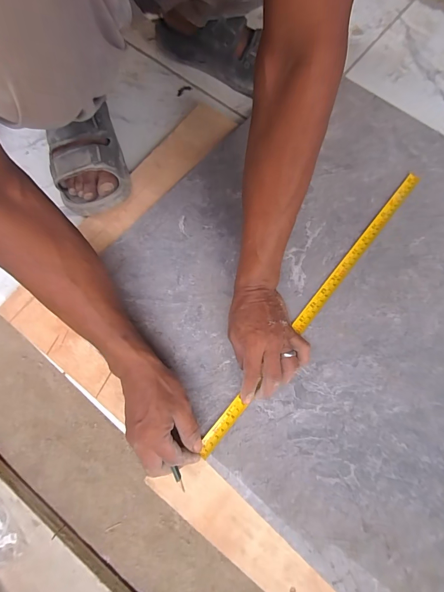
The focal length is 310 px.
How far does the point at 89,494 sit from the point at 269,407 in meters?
0.28

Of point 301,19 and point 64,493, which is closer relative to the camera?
point 301,19

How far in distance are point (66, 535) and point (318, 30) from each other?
627mm

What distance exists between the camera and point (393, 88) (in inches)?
22.48

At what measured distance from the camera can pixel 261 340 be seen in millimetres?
352

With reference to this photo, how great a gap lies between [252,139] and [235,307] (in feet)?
0.60

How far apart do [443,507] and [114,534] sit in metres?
0.41

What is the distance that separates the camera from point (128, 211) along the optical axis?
1.568 feet

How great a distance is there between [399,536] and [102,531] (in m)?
0.37

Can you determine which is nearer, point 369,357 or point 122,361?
point 122,361

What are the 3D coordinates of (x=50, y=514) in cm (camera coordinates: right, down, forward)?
(-24.2, 30.7, 43.9)

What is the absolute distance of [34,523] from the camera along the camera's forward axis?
43.4 cm

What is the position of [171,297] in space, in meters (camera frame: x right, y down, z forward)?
(-0.069, 0.001, 0.427)

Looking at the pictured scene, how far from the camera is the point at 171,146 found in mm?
514

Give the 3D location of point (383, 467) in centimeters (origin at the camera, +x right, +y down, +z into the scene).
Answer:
(18.8, 20.0, 36.3)

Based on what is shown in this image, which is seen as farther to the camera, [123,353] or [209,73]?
[209,73]

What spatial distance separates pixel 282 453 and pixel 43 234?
0.36 m

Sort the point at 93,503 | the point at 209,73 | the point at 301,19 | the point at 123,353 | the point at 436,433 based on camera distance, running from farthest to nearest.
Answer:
the point at 209,73
the point at 93,503
the point at 436,433
the point at 123,353
the point at 301,19

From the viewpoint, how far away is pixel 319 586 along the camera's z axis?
0.34 meters

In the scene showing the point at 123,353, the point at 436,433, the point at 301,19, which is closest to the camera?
the point at 301,19

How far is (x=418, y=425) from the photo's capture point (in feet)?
1.24

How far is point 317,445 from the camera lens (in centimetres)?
37.2

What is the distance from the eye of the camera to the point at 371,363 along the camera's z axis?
0.40 metres
